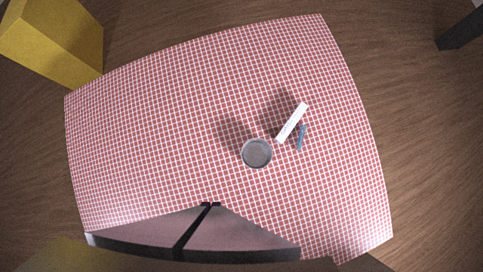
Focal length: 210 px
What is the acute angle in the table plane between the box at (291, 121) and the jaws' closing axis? 51°
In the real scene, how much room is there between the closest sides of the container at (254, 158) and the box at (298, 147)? 0.061 m
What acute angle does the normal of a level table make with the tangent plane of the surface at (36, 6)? 0°
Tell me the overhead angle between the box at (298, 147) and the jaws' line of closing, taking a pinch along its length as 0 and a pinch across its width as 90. 71°
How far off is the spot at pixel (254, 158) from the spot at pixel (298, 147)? 0.104 m
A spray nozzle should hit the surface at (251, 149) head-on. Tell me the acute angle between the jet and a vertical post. 0°
